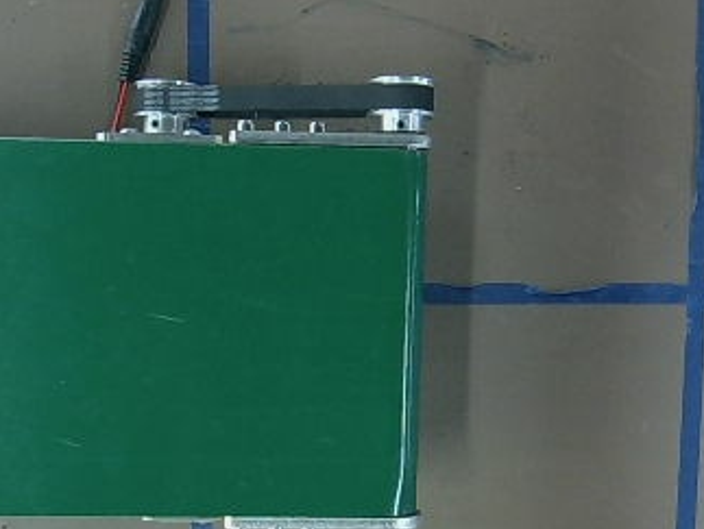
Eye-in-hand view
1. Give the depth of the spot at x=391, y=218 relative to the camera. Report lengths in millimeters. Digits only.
403
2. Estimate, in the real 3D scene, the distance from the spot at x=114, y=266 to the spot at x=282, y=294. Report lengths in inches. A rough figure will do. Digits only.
3
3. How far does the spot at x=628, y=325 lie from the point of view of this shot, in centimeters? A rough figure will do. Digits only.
49
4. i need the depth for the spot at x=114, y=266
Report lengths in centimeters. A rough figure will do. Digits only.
39
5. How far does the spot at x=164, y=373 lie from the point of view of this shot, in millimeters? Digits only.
391
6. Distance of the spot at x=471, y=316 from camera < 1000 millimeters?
yep
